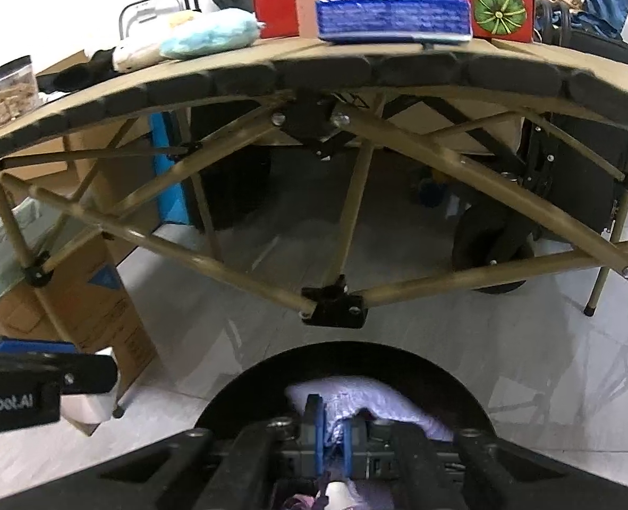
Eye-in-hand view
* **the black bin at (245, 395) observed depth (m):** 0.298
* **the spot at (442, 323) depth estimate (m):** 0.700
* **the spot at (302, 336) depth estimate (m):** 0.713
* **the black bin at (245, 395) distance from the spot at (481, 480) (m):** 0.260
